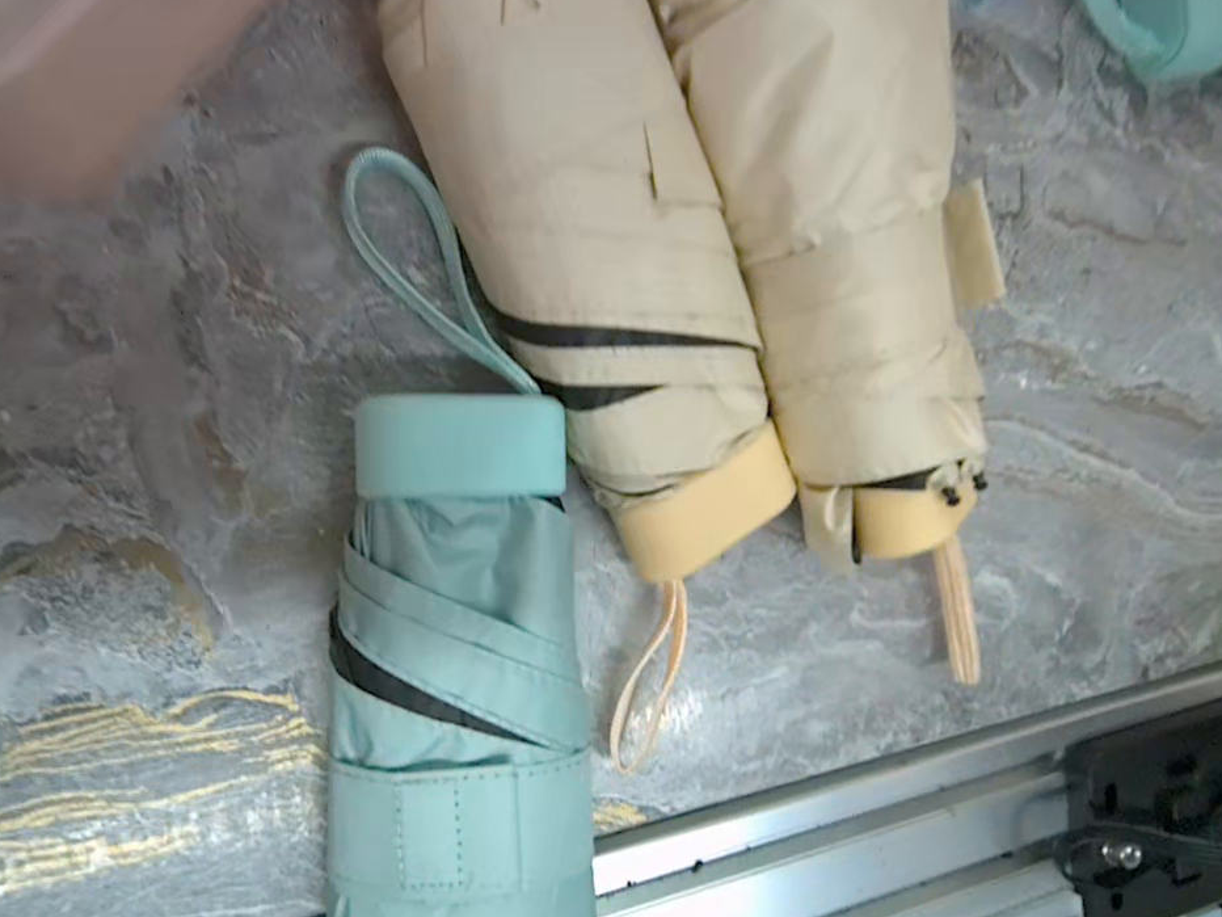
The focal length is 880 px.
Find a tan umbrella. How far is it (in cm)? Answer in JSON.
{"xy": [531, 74], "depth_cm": 19.8}
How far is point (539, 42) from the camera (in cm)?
19.8
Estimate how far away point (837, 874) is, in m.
0.293
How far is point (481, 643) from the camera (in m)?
0.214
